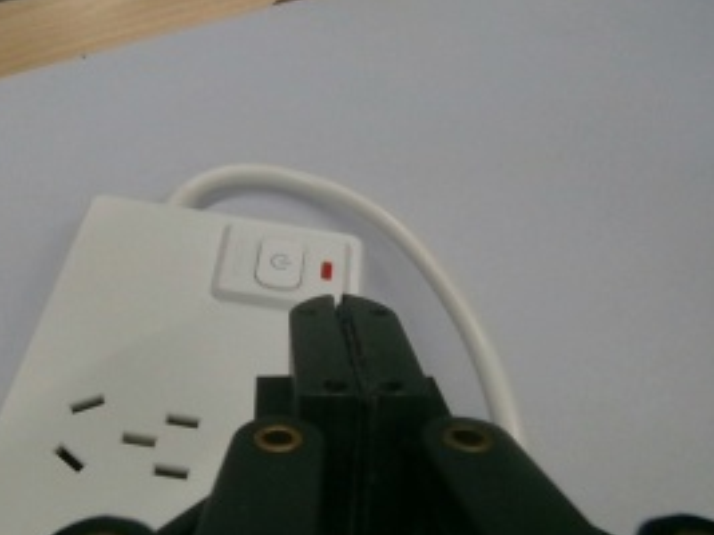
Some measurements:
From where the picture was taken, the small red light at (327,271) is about 17 centimeters away.
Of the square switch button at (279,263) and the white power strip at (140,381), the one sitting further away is the square switch button.
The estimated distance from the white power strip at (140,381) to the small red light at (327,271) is 6 centimeters.
